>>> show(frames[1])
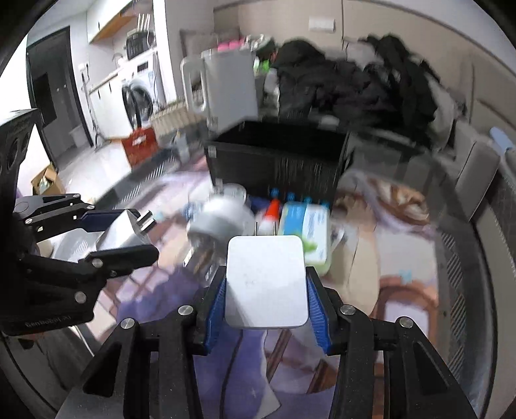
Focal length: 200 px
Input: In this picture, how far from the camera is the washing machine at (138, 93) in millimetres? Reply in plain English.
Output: The washing machine at (138, 93) sits 1178 millimetres from the camera.
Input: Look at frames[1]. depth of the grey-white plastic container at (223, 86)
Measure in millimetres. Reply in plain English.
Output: The z-distance from the camera to the grey-white plastic container at (223, 86) is 426 millimetres.
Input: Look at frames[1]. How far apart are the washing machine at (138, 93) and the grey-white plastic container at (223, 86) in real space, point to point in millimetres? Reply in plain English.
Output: The estimated distance from the grey-white plastic container at (223, 86) to the washing machine at (138, 93) is 1293 millimetres.
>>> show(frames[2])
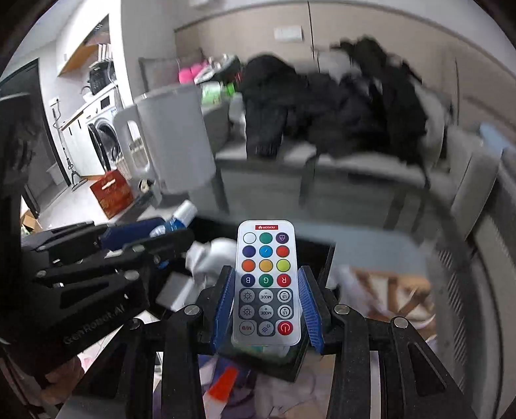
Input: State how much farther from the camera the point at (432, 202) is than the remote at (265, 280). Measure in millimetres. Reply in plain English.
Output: How much farther the point at (432, 202) is than the remote at (265, 280) from the camera: 181 millimetres.
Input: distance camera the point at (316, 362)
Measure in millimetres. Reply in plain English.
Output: The estimated depth of the point at (316, 362) from the camera is 140 millimetres.
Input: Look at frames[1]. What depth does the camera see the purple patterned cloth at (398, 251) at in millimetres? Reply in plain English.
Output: Measured from the camera, the purple patterned cloth at (398, 251) is 186 millimetres away.
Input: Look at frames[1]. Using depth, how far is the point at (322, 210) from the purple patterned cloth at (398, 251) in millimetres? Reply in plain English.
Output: From the point at (322, 210) to the purple patterned cloth at (398, 251) it is 104 millimetres.
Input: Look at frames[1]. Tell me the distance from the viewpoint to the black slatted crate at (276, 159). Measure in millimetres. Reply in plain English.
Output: The camera depth at the black slatted crate at (276, 159) is 211 millimetres.
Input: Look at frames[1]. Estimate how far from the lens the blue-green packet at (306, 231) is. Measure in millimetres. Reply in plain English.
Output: The camera sees the blue-green packet at (306, 231) at a depth of 188 millimetres.
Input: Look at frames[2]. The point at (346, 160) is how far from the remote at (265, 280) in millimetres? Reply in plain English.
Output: The actual distance between the remote at (265, 280) and the point at (346, 160) is close to 606 millimetres.
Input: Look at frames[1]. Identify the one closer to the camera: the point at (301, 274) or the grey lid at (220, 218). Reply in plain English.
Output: The nearer to the camera, of the point at (301, 274) and the grey lid at (220, 218), is the point at (301, 274).
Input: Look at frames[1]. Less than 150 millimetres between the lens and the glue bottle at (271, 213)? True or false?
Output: false
